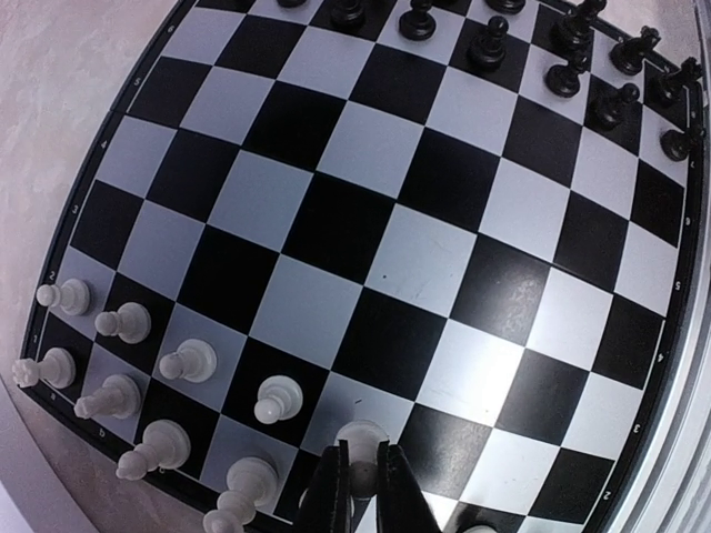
how far apart the spot at column 382, row 134 and the white pawn at pixel column 366, row 436
[1] 31 millimetres
[2] 57 millimetres
[3] 105 millimetres
-> [3] 105 millimetres
I need the depth offset of the board at pixel column 367, row 146 relative to the white pawn at pixel column 366, row 436, please.
[1] 45 millimetres
[2] 85 millimetres
-> [1] 45 millimetres
How long would a straight line from the spot at column 501, row 425 to the board at pixel column 367, row 146 be?
[1] 62 millimetres
[2] 115 millimetres
-> [2] 115 millimetres
Along the viewing direction, how far away is the spot at column 663, row 452?
[1] 228 millimetres
[2] 138 millimetres
-> [2] 138 millimetres
How far back from the lens is the spot at column 501, row 425?
[1] 264 millimetres
[2] 538 millimetres
[3] 129 millimetres
-> [3] 129 millimetres
what is distance of the spot at column 382, row 134 to the camera
[1] 142 millimetres
[2] 72 millimetres
-> [1] 142 millimetres
Estimate depth: the spot at column 222, row 338.
[1] 135 millimetres
[2] 66 millimetres
[3] 273 millimetres
[4] 554 millimetres
-> [1] 135 millimetres
depth of the spot at column 116, row 445
[1] 131 millimetres
[2] 83 millimetres
-> [1] 131 millimetres
